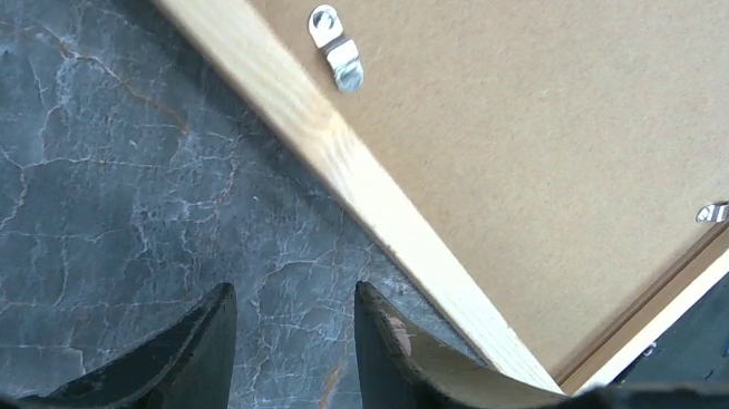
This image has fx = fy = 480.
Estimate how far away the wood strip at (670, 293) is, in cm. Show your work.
Physical size ≈ 1.7 cm
Edges: (662, 284), (686, 310)
Size in the image = √((686 - 662)² + (310 - 284)²) = 35 px
Distance from the camera = focal length × physical size / size in the image = 480 × 1.7 / 35 = 23.3 cm
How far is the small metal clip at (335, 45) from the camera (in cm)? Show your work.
Physical size ≈ 2.4 cm
Edges: (316, 8), (358, 87)
Size in the image = √((358 - 316)² + (87 - 8)²) = 89 px
Distance from the camera = focal length × physical size / size in the image = 480 × 2.4 / 89 = 12.9 cm
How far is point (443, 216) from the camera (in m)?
0.170
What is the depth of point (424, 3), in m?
0.137
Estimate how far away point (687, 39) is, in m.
0.170
